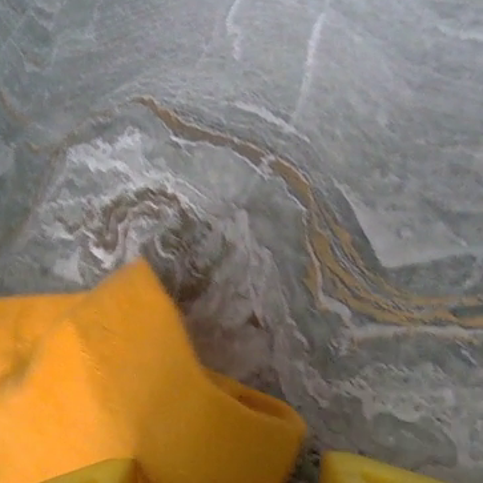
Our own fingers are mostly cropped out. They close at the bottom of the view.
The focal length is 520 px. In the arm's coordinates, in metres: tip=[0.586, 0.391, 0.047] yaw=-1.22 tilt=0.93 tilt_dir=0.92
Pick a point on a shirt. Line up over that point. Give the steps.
Shirt: at (104, 405)
Where the gripper would land: (229, 480)
Offset right in the picture ≈ -0.022 m
Offset up in the picture ≈ 0.015 m
Picture right, in the arm's axes = (cos(yaw), sin(yaw)) = (cos(-1.22), sin(-1.22)) = (0.344, -0.939)
Picture up, in the arm's axes = (-sin(yaw), cos(yaw)) = (0.939, 0.344)
Move = offset right × picture right + offset up × picture up = -0.022 × (0.344, -0.939) + 0.015 × (0.939, 0.344) = (0.007, 0.026) m
New position = tip + move = (0.586, 0.391) + (0.007, 0.026) = (0.593, 0.417) m
Distance to move = √(0.007² + 0.026²) = 0.027 m
Lined up to begin with (within 0.02 m)? 0.027 ≥ 0.02, so no
